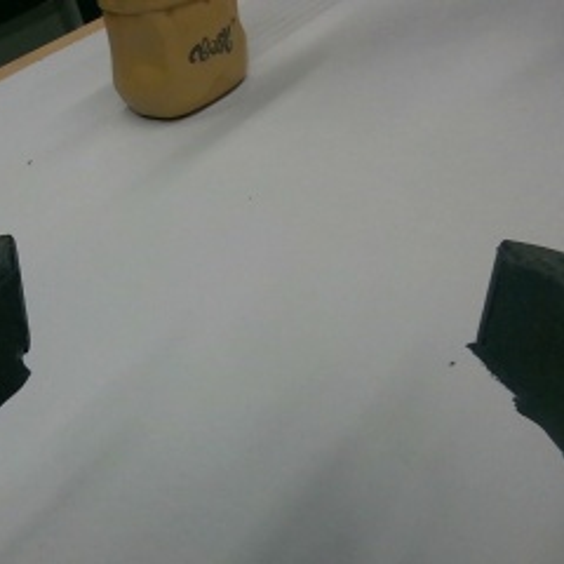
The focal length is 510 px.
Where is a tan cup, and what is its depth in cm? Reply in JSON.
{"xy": [177, 38], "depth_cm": 27.1}
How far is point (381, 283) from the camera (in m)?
0.182
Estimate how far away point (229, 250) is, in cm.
21.0
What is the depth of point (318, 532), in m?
0.126
